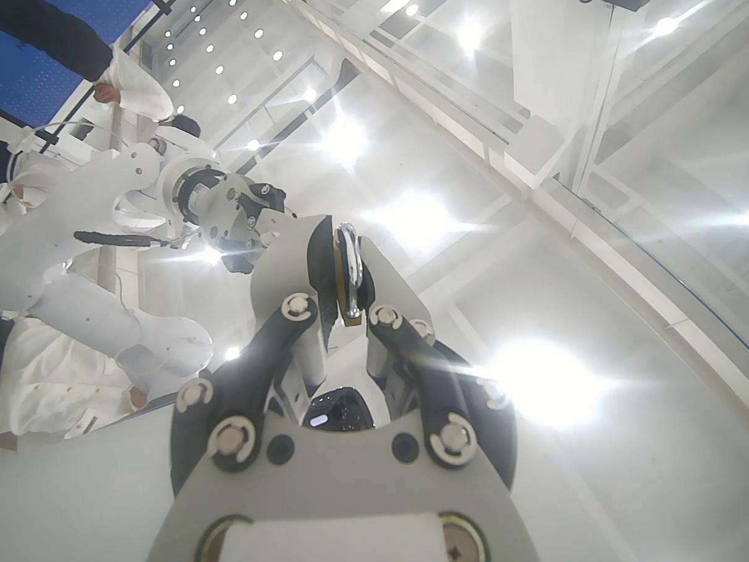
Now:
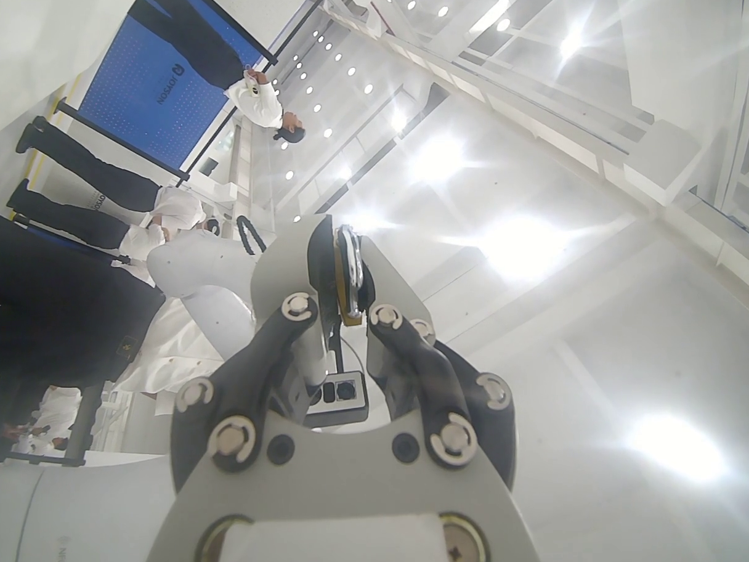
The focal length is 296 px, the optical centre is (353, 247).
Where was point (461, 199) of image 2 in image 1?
[370, 177]
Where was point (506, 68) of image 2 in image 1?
[412, 53]
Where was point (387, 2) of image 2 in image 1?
out of view
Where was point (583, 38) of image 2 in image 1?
[480, 34]
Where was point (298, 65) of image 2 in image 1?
[196, 18]
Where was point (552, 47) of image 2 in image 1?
[453, 39]
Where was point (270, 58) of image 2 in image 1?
[161, 6]
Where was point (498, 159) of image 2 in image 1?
[403, 141]
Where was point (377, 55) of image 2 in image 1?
[287, 20]
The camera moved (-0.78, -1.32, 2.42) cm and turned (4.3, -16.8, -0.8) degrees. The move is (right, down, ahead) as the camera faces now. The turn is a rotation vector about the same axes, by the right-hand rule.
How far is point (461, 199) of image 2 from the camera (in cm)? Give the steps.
In image 1: (370, 177)
Lens distortion: small
Corrected for the turn = (370, 177) rotated by (-4.3, 16.8, 0.8) degrees = (461, 197)
Disparity in y = 197 - 199 = -2 px, too small to triangulate
Estimated depth ≈ 711.7 cm
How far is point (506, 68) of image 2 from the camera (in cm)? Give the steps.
In image 1: (412, 53)
Lens distortion: small
Corrected for the turn = (412, 53) rotated by (-4.3, 16.8, 0.8) degrees = (508, 66)
Disparity in x = 508 - 506 = 2 px, too small to triangulate
Estimated depth ≈ 722.3 cm
